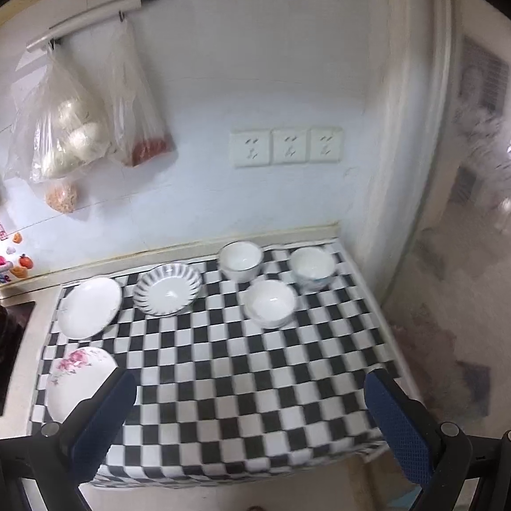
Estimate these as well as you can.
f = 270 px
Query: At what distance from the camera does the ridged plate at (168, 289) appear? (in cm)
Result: 67.5 cm
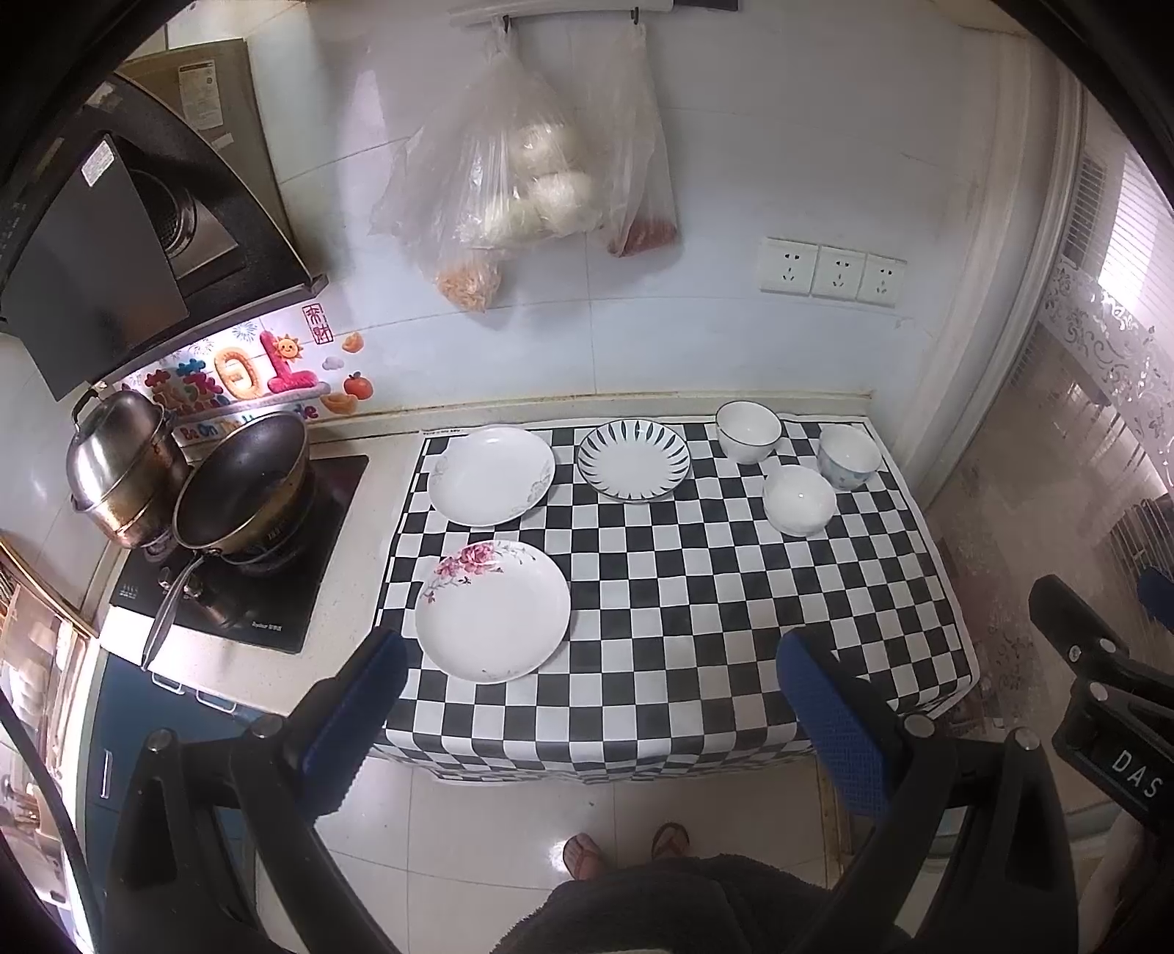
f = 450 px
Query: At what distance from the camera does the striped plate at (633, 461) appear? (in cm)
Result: 74.8 cm
